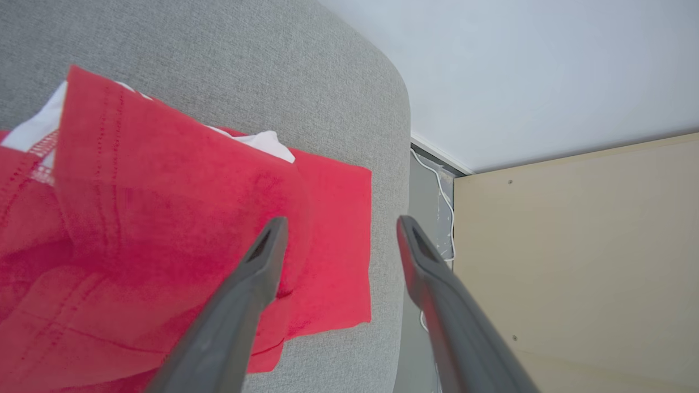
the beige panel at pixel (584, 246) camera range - 775 mm
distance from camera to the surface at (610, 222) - 739 mm
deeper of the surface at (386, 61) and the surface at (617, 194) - the surface at (617, 194)
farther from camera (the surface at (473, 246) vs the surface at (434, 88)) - the surface at (473, 246)
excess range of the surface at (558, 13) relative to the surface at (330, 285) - 174 mm
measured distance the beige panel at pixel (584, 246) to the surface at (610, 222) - 93 mm
